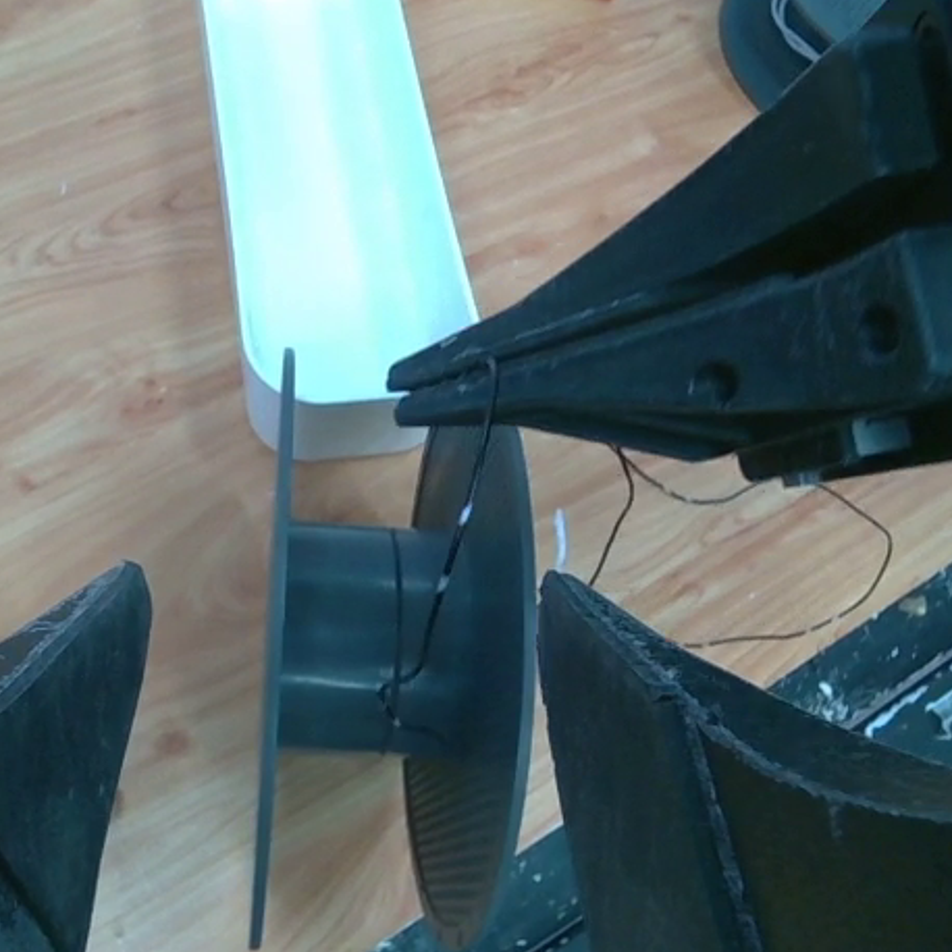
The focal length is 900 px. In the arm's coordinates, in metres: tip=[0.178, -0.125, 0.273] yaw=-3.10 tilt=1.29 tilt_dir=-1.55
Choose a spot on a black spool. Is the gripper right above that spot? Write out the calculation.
Black spool: pixel (373, 612)
Going straight down, the gripper lands at: (310, 697)
Error right in the image ≈ 0.017 m
Error up in the image ≈ 0.022 m
Image right, in the arm's axes = (cos(yaw), sin(yaw)) = (cos(-3.10), sin(-3.10)) = (-0.999, -0.042)
Image up, in the arm's axes = (-sin(yaw), cos(yaw)) = (0.042, -0.999)
Move = error right * image right + error up * image up = 0.017 * (-0.999, -0.042) + 0.022 * (0.042, -0.999) = (-0.016, -0.023) m
Goal = tip + move = (0.178, -0.125) + (-0.016, -0.023) = (0.162, -0.148) m
Distance to move = sqrt((-0.016)^2 + (-0.023)^2) = 0.028 m
Lined up (within 0.02 m)? 0.028 >= 0.02, so no
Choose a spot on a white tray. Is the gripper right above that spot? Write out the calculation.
White tray: pixel (354, 294)
Going straight down, the gripper lands at: (310, 697)
Error right in the image ≈ 0.025 m
Error up in the image ≈ 0.237 m
Image right, in the arm's axes = (cos(yaw), sin(yaw)) = (cos(-3.10), sin(-3.10)) = (-0.999, -0.042)
Image up, in the arm's axes = (-sin(yaw), cos(yaw)) = (0.042, -0.999)
Move = error right * image right + error up * image up = 0.025 * (-0.999, -0.042) + 0.237 * (0.042, -0.999) = (-0.015, -0.238) m
Goal = tip + move = (0.178, -0.125) + (-0.015, -0.238) = (0.163, -0.363) m
Distance to move = sqrt((-0.015)^2 + (-0.238)^2) = 0.238 m
Lined up (within 0.02 m)? 0.238 >= 0.02, so no
